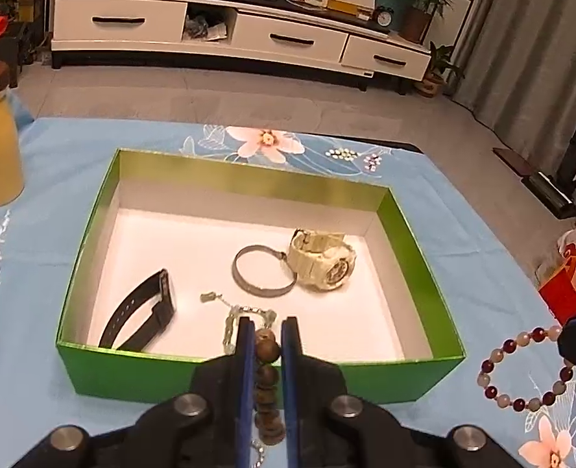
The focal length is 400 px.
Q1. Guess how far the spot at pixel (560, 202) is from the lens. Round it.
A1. ~176 centimeters.

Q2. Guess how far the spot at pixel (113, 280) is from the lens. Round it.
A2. ~31 centimeters.

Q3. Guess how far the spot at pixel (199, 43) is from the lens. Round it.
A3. ~167 centimeters.

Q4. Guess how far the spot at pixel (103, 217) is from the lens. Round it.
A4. ~30 centimeters.

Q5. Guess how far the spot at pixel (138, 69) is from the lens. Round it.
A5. ~166 centimeters.

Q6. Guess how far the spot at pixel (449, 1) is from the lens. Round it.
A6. ~217 centimeters.

